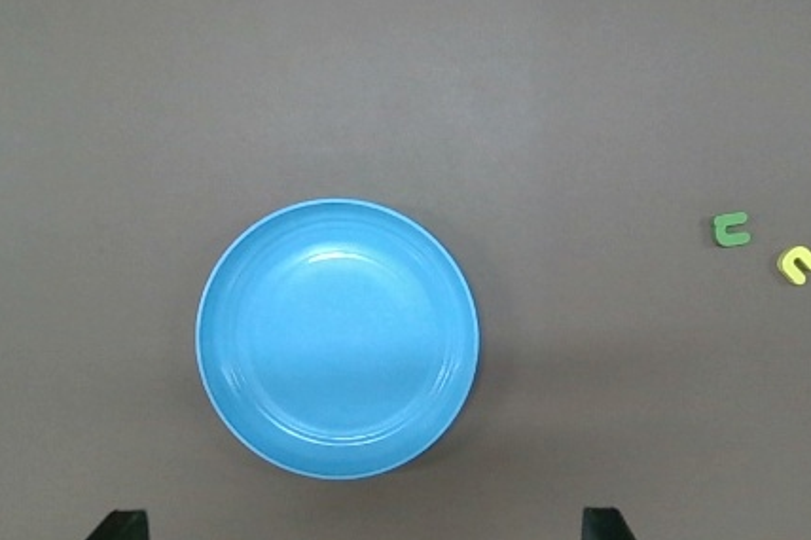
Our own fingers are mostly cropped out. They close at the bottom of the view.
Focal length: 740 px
- my fingertips and the blue plate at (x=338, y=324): how far apart, in centimeters?
= 36.8
